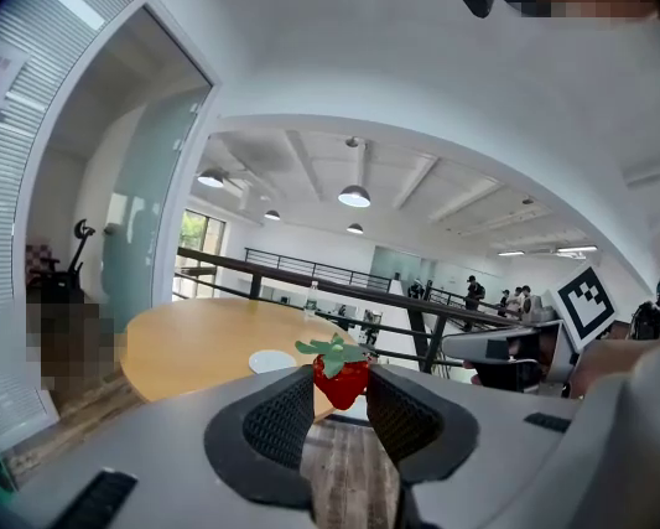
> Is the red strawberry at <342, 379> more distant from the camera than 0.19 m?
No
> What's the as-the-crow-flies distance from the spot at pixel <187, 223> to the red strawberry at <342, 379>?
Approximately 6.46 m.
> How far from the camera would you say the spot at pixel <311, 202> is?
The depth is 6.87 m.
